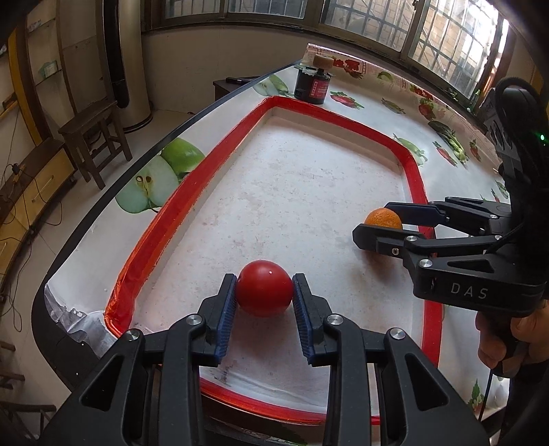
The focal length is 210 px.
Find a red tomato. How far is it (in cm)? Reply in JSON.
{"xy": [264, 292], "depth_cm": 10.3}
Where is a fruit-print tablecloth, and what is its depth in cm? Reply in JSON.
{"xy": [154, 178], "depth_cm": 15.8}
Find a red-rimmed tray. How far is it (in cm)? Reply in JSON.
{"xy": [192, 191], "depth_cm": 14.7}
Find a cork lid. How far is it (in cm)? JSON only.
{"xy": [323, 61], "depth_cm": 25.8}
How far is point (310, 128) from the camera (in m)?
0.26
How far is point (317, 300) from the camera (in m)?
0.10
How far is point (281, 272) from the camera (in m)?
0.11
